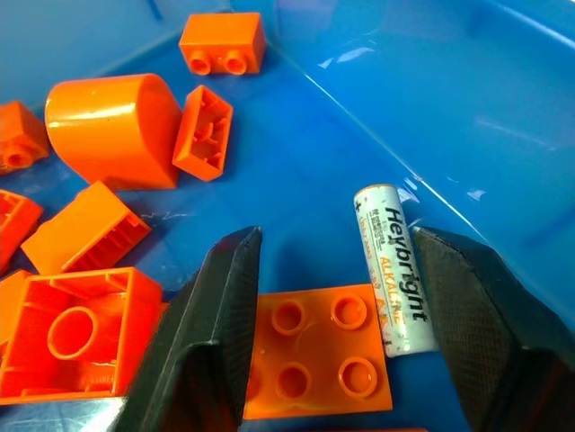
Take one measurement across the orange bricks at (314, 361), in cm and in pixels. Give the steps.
Real span ≈ 3.1 cm
Endpoints: (309, 289), (318, 415)
Span in the image = √((318 − 309)² + (415 − 289)²) = 126 px
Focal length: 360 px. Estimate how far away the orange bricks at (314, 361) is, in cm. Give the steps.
Depth = focal length × real span ÷ span in the image = 360 × 3.1 ÷ 126 = 8.9 cm
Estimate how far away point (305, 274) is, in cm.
11.0
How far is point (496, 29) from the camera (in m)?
0.081
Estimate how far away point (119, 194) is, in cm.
13.3
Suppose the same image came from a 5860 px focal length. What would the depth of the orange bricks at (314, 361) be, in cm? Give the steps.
Depth = focal length × real span ÷ span in the image = 5860 × 3.1 ÷ 126 = 144.2 cm
